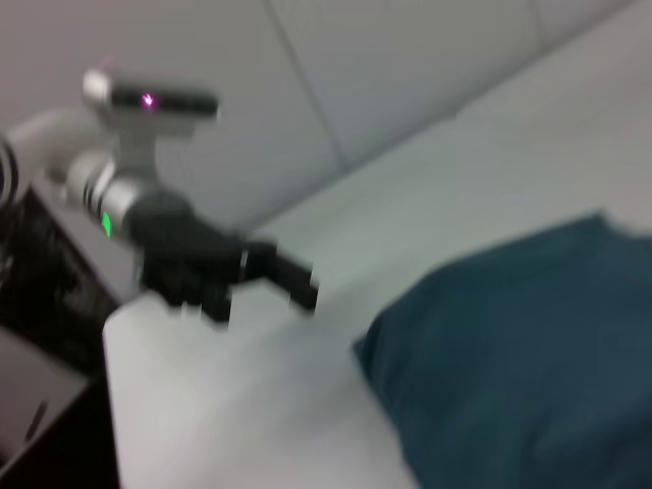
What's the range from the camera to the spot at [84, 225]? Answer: ~85.1 centimeters
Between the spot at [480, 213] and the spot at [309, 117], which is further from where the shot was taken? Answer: the spot at [309, 117]
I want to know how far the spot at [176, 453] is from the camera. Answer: ~50.6 centimeters
